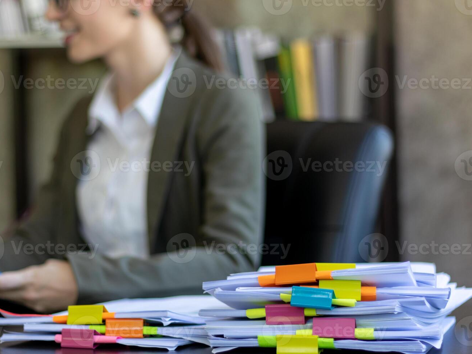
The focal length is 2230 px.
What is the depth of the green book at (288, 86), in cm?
459.9
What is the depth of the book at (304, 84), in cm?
454.1
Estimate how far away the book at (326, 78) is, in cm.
453.7
